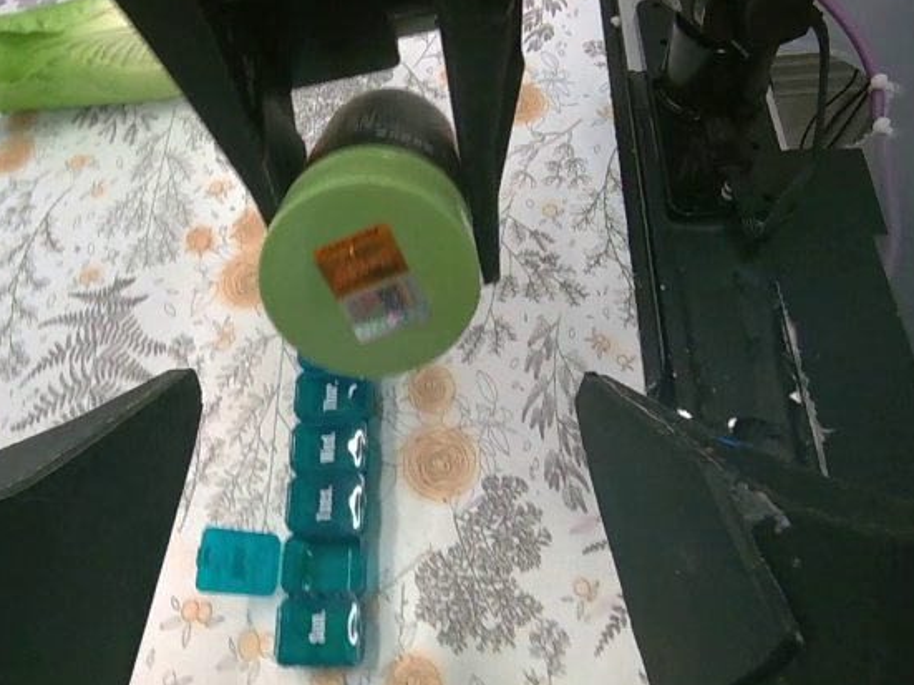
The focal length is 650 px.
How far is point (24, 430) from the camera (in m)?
0.39
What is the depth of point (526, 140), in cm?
43.8
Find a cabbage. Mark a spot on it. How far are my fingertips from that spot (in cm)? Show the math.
Where the fingertips would meet: at (389, 388), depth ≈ 14.9 cm
Cabbage: at (73, 53), depth ≈ 47.7 cm
Ahead = object depth - fingertip depth = 47.7 - 14.9 = 32.8 cm
Right of the fingertips ≈ -23.7 cm
Down from the fingertips ≈ -20.7 cm
Distance = √(ahead² + right² + down²) = √(32.8² + (-23.7)² + (-20.7)²) = 45.5 cm
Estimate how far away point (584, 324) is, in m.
0.36
